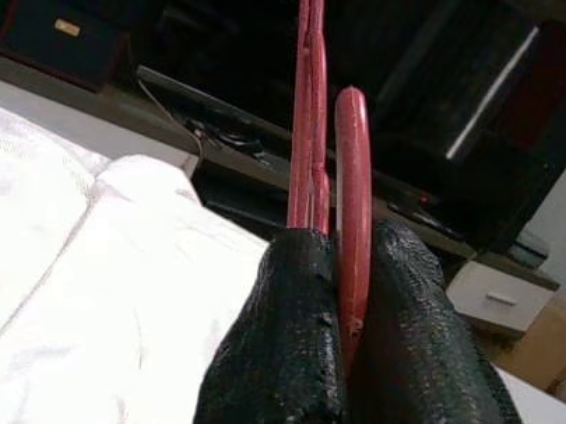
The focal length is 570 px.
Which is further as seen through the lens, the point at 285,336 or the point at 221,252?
the point at 221,252

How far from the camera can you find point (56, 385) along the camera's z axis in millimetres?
253

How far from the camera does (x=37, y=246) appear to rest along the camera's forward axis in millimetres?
343

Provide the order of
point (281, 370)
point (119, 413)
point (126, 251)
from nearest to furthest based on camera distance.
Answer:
1. point (281, 370)
2. point (119, 413)
3. point (126, 251)

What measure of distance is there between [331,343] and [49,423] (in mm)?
210

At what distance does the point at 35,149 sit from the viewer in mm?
454

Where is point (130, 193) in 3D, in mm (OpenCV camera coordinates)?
(-144, -18, 530)

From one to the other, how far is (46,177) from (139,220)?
0.08 m

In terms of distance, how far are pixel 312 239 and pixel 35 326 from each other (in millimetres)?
243

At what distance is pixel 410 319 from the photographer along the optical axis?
0.224 ft

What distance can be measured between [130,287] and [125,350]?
0.06m

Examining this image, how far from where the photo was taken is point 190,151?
1.35 metres

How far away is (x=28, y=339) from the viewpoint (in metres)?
0.27

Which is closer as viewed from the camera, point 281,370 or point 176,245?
point 281,370

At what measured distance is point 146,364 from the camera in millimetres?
306

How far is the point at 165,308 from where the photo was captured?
1.176 ft

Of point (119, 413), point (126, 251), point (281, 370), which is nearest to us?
point (281, 370)

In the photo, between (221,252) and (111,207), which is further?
(221,252)

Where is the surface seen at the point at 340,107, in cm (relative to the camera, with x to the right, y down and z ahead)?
(1.0, -1.9, 9.8)

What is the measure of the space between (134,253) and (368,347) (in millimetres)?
331

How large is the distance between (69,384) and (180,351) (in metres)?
0.09

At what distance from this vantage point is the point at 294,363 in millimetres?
61

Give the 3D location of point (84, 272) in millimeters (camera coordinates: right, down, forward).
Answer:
(-117, 35, 331)
